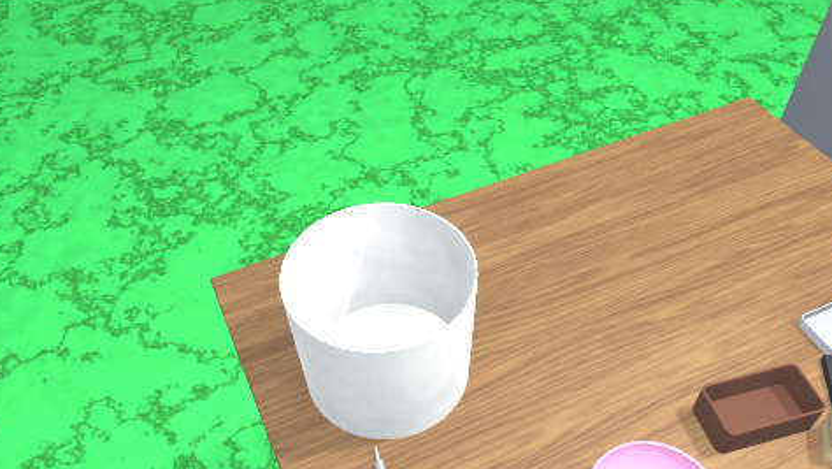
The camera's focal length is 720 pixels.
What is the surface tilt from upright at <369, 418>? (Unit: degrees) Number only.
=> 1
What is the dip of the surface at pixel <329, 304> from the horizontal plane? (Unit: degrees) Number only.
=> 89
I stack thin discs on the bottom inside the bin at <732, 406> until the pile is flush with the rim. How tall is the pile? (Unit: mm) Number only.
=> 42
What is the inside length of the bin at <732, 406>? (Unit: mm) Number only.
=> 121
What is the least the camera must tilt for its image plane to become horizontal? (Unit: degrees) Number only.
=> 44
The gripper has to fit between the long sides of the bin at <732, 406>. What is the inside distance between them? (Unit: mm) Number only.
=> 62
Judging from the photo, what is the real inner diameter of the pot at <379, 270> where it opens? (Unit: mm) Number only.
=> 207
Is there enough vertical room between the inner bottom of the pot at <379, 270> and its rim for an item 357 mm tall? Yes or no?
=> No.
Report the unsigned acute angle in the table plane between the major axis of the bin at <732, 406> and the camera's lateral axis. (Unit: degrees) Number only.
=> 15
